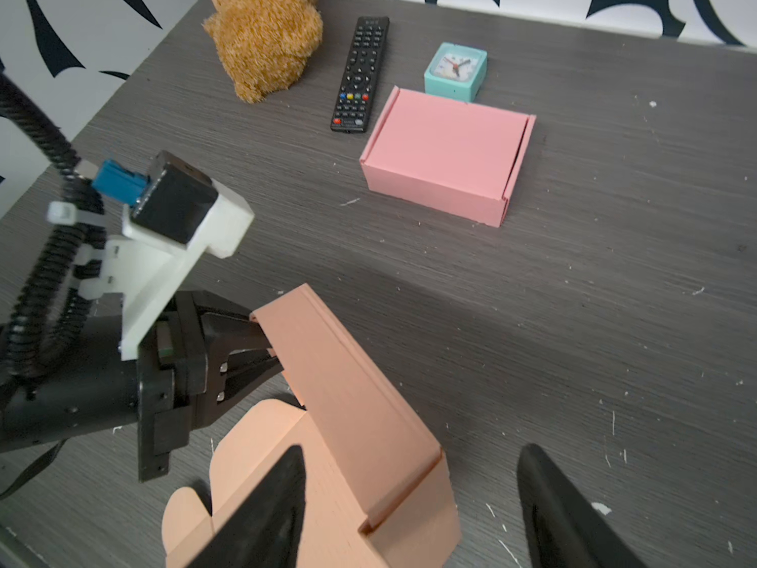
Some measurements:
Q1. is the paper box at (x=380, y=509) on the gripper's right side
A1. No.

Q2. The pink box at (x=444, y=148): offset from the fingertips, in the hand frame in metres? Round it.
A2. Reaching the pink box at (x=444, y=148) means the fingers travel 0.03 meters right, 0.03 meters up and 0.29 meters forward.

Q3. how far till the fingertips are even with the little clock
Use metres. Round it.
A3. Along where the gripper points, the separation between its tips and the little clock is 0.40 meters.

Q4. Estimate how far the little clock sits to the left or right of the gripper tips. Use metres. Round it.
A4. The off-center distance of the little clock from the gripper centerline is 0.06 meters right.

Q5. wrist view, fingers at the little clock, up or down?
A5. Going by the hand-eye camera, the hand must shift toward the little clock up.

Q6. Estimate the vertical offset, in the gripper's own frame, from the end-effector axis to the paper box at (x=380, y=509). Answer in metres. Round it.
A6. The up/down offset of the paper box at (x=380, y=509) from the tool axis, in the tool frame, is 0.05 meters down.

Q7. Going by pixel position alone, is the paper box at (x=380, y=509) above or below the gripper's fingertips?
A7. In the frame, the paper box at (x=380, y=509) is below the gripper's fingertips.

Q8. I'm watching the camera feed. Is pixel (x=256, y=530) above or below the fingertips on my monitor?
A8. Pixel (x=256, y=530) appears below the fingertips in the photo.

